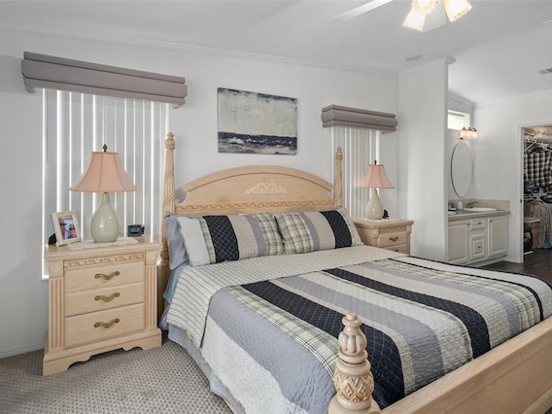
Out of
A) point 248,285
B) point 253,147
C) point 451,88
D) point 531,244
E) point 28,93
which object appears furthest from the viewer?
point 531,244

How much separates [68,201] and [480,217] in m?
4.89

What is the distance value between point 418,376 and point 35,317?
8.74 feet

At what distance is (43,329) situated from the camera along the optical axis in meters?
2.70

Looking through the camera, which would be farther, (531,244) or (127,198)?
(531,244)

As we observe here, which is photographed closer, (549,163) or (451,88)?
(451,88)

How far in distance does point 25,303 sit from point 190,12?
2429 millimetres

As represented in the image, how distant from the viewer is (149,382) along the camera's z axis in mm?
2189

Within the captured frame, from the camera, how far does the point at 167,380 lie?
2211 millimetres

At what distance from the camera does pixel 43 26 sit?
8.62 feet

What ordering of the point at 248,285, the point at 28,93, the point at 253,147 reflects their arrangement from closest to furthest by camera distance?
the point at 248,285, the point at 28,93, the point at 253,147

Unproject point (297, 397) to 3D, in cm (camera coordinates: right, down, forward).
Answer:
(7, 65, 125)

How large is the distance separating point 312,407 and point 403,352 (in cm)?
40

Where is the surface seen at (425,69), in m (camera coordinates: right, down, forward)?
(1.68, -1.55, 4.10)

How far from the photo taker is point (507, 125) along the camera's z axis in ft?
17.4

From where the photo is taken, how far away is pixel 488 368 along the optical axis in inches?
56.7

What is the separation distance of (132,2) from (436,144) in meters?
3.24

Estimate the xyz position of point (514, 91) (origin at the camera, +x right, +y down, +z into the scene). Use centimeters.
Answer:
(327, -158, 500)

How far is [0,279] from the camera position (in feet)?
8.43

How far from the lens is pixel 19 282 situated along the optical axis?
8.63 feet

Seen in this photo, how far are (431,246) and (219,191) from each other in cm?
249

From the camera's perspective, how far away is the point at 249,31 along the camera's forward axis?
298cm

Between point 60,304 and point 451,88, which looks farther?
point 451,88
